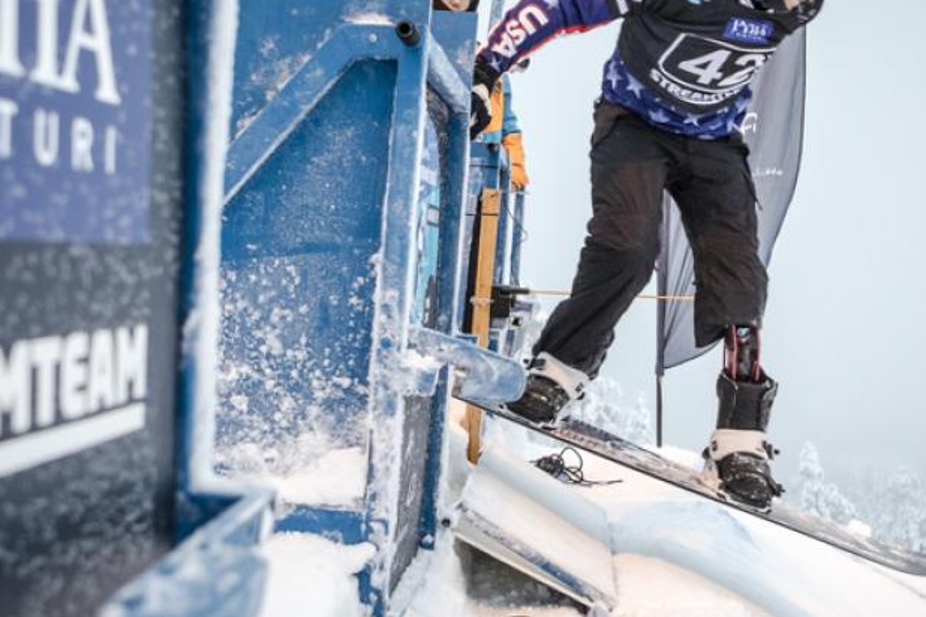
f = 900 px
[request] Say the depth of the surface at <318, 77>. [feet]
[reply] 5.8 ft
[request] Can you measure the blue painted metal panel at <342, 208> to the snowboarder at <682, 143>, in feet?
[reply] 3.2 ft
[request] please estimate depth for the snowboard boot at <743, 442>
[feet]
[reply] 7.5 ft
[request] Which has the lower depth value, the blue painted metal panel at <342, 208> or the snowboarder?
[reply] the blue painted metal panel
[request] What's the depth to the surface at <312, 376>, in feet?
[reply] 6.2 ft
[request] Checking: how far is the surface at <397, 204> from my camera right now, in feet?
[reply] 5.9 ft
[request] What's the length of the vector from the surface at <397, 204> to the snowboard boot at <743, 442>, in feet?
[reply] 3.7 ft
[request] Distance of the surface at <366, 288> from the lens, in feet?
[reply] 6.1 ft
